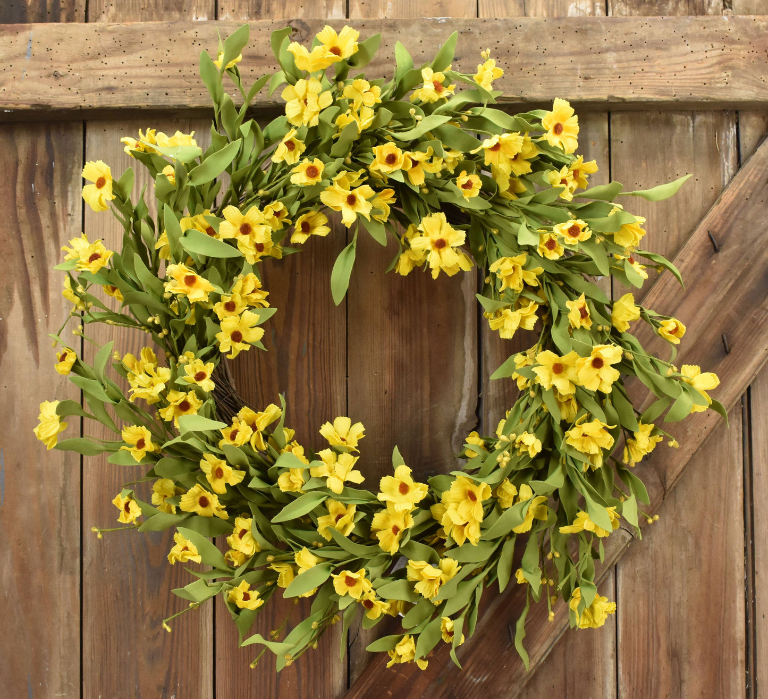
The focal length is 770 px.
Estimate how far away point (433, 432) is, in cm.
80.5
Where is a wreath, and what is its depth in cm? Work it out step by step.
Location: (431, 224)
Endpoints: (155, 132), (611, 611)
Apparent span = √((611 - 155)² + (611 - 132)²) = 661 px
Real span ≈ 58.8 cm
Depth = focal length · real span / apparent span = 770 · 58.8 / 661 = 68.5 cm
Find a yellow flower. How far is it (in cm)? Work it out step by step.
Location: (438, 242)
Endpoints: (429, 214), (447, 267)
Apparent span = √((447 - 429)² + (267 - 214)²) = 56 px
Real span ≈ 4.8 cm
Depth = focal length · real span / apparent span = 770 · 4.8 / 56 = 66.0 cm
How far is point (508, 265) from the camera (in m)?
0.678
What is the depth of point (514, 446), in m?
0.675
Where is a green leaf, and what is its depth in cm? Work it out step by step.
Location: (659, 191)
Endpoints: (623, 193), (692, 176)
Apparent span = √((692 - 623)² + (193 - 176)²) = 71 px
Real span ≈ 6.2 cm
Depth = focal length · real span / apparent span = 770 · 6.2 / 71 = 67.2 cm
